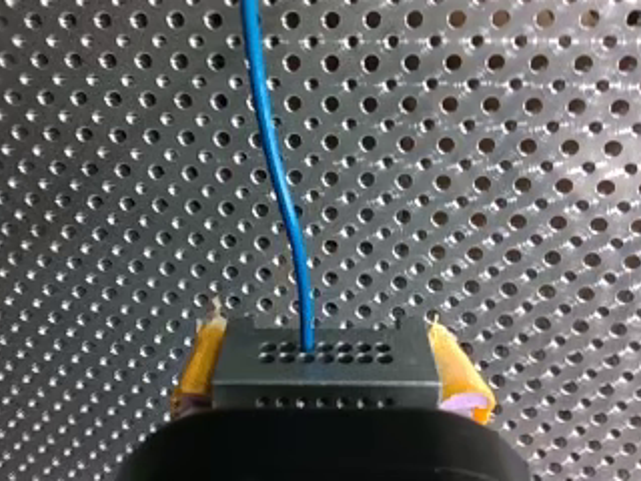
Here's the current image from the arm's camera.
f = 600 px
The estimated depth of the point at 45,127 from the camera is 34.4 cm.
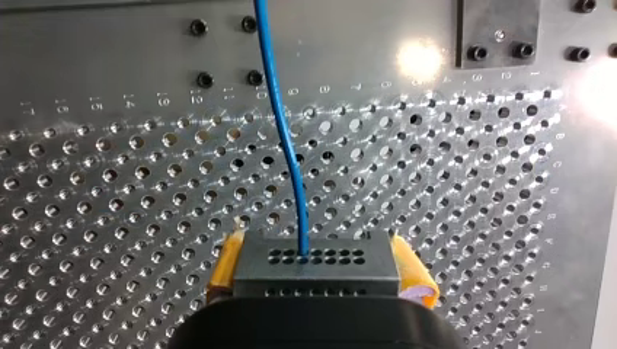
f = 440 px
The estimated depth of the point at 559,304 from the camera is 34.6 cm.
